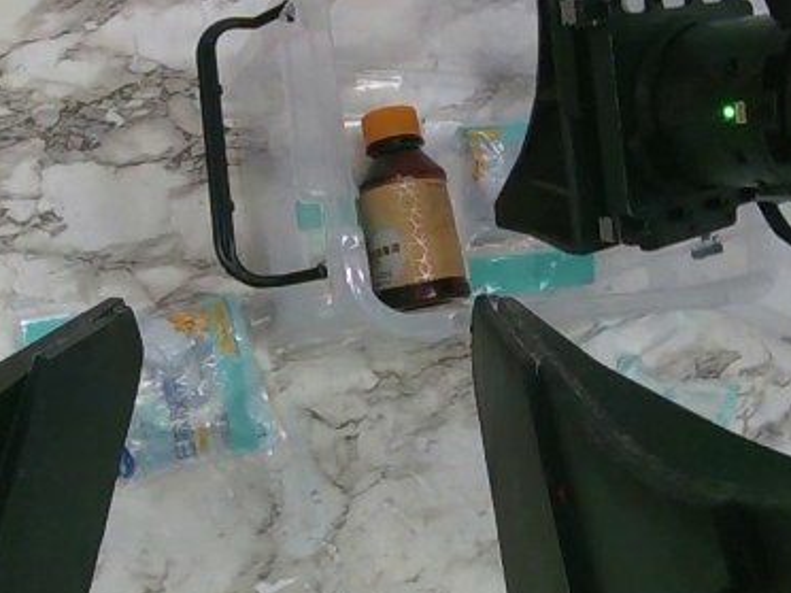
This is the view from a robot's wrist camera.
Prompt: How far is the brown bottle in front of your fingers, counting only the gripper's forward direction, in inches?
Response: 6.9 inches

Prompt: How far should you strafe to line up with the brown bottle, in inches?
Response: 1.5 inches to the right

